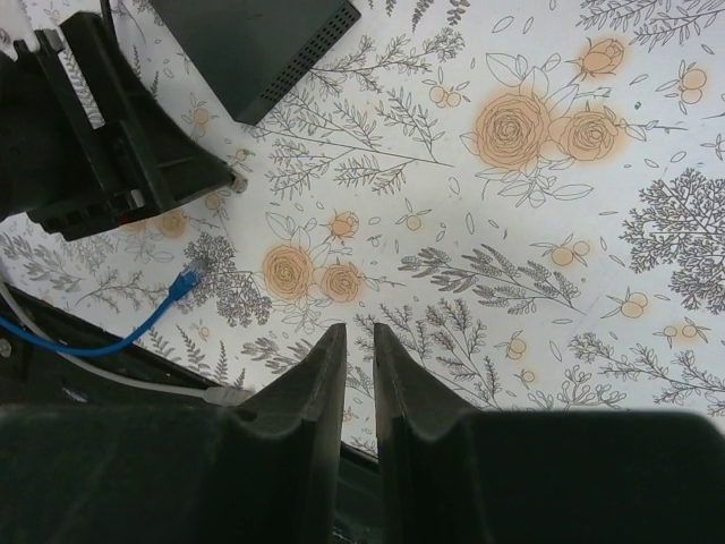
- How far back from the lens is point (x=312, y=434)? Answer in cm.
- 6.4 cm.
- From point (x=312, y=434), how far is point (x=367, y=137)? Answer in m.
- 0.243 m.
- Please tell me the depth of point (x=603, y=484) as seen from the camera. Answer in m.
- 0.030 m.
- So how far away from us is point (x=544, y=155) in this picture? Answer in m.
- 0.248 m.
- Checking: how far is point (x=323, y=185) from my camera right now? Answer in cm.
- 29.5 cm.
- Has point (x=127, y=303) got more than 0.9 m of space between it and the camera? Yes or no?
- No.
